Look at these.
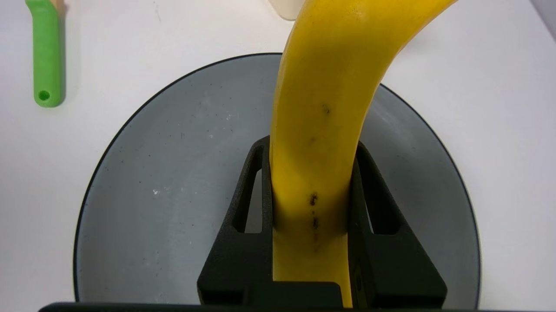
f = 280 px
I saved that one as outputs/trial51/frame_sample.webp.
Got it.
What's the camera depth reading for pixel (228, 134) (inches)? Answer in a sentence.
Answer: The camera is 7.5 in from pixel (228, 134).
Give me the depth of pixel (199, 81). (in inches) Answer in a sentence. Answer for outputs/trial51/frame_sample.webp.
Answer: I'd estimate 7.8 in.
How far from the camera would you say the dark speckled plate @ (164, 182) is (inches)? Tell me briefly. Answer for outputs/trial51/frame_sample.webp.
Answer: Maybe 6.7 in.
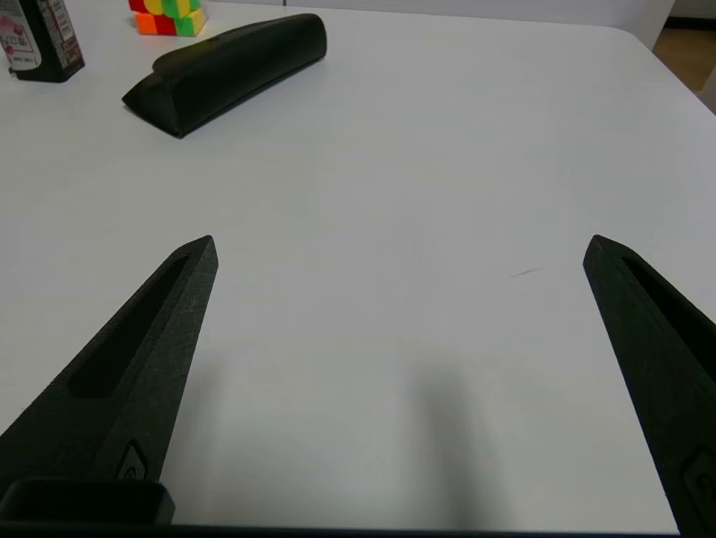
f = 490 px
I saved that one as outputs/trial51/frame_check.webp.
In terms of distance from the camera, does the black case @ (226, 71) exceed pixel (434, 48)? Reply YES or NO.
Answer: NO
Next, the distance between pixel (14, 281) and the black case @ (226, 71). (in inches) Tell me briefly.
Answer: About 7.9 in, straight-line.
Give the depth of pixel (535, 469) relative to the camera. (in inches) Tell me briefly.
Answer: Close to 6.8 in.
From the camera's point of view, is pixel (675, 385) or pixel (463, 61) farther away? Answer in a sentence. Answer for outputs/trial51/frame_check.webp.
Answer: My answer is pixel (463, 61).
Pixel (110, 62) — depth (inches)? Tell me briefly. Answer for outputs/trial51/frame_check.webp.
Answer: Around 16.8 in.
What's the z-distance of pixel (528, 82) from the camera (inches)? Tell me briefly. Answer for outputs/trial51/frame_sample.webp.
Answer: Approximately 11.1 in.
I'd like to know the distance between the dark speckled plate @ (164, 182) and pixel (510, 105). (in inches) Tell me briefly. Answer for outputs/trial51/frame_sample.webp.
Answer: Around 12.5 in.
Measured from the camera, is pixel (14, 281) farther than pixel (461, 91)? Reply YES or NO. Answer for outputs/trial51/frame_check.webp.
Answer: NO
